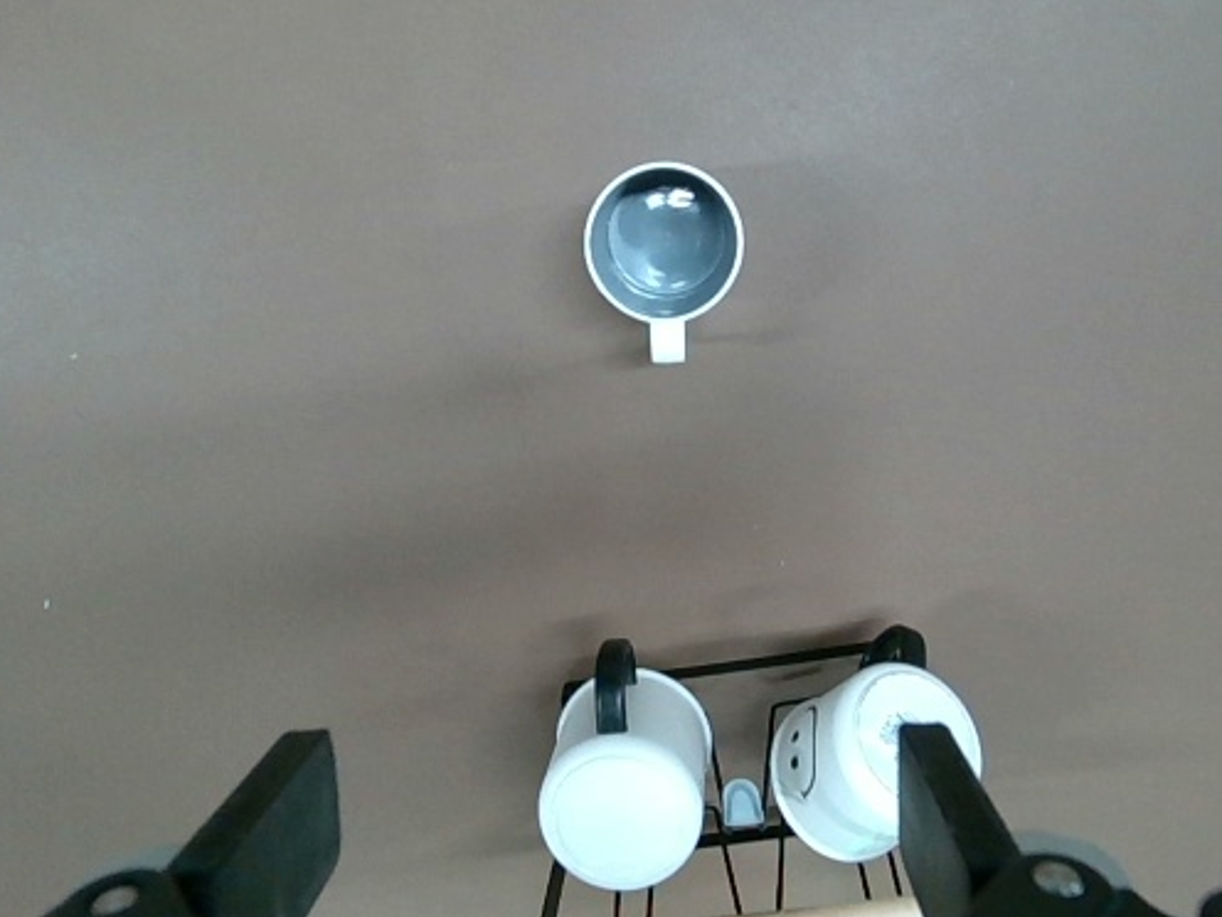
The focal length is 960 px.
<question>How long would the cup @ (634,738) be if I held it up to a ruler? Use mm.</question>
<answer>122 mm</answer>
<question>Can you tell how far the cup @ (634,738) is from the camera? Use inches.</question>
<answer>19.7 in</answer>
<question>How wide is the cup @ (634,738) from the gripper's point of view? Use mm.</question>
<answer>81 mm</answer>
